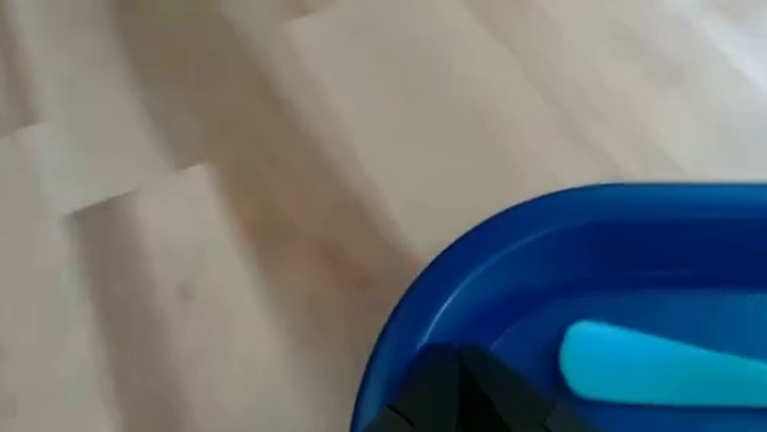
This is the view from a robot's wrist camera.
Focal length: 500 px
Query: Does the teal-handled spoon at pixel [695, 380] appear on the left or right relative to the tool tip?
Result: I'm going with right.
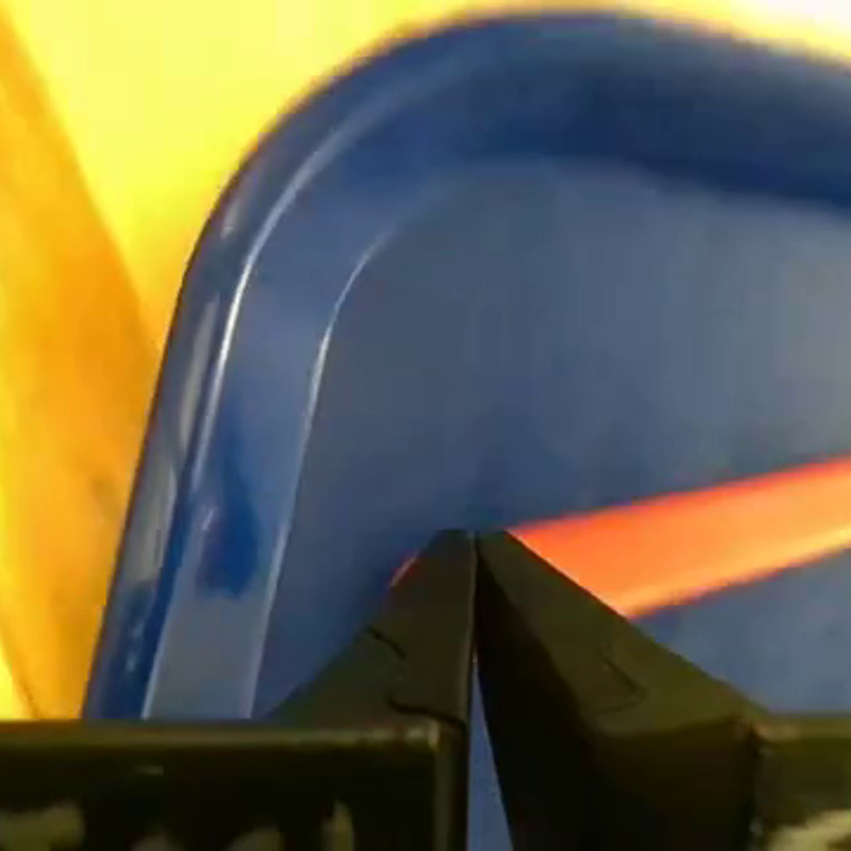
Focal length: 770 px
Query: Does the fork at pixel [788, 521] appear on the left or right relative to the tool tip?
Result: I'm going with right.
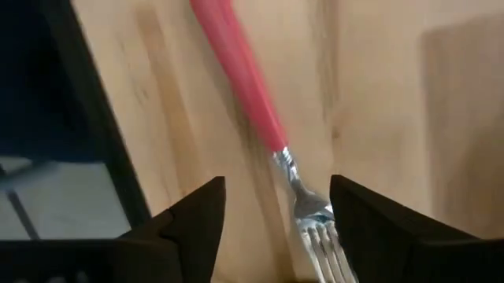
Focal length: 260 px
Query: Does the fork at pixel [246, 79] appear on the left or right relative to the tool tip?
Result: I'm going with left.
